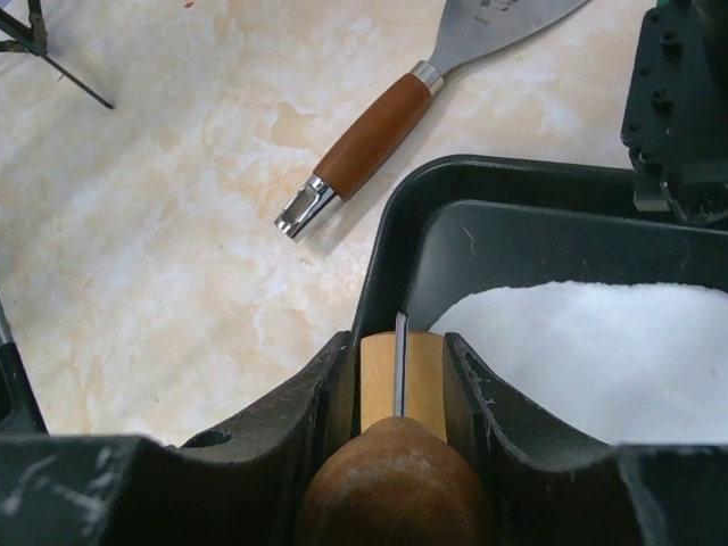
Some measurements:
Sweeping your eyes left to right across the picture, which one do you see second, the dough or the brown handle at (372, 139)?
the dough
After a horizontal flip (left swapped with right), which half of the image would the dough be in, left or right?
left
